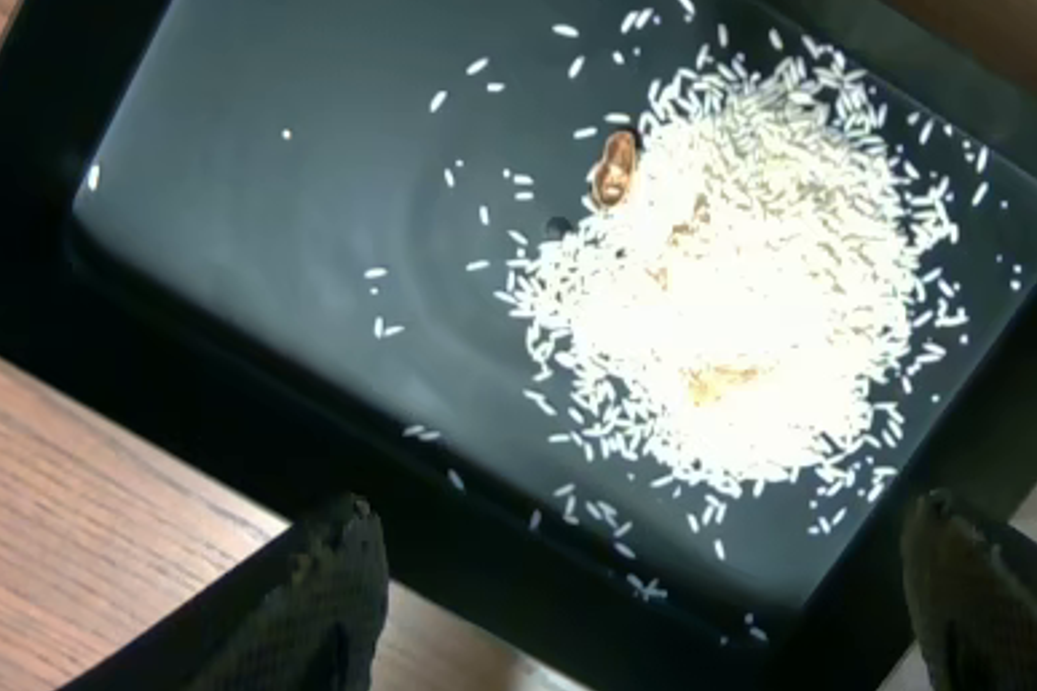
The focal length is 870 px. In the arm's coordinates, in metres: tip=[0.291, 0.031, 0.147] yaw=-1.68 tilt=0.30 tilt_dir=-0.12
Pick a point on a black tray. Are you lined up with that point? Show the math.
Black tray: at (162, 285)
Going straight down, the gripper lands at: (630, 270)
Offset right in the image ≈ -0.137 m
Offset up in the image ≈ -0.007 m
Image right, in the arm's axes = (cos(yaw), sin(yaw)) = (cos(-1.68), sin(-1.68)) = (-0.109, -0.994)
Image up, in the arm's axes = (-sin(yaw), cos(yaw)) = (0.994, -0.109)
Move = offset right × image right + offset up × image up = -0.137 × (-0.109, -0.994) + (-0.007) × (0.994, -0.109) = (0.008, 0.137) m
Target = tip + move = (0.291, 0.031) + (0.008, 0.137) = (0.299, 0.168) m
Distance to move = √(0.008² + 0.137²) = 0.137 m
Lined up (within 0.02 m)? 0.137 ≥ 0.02, so no
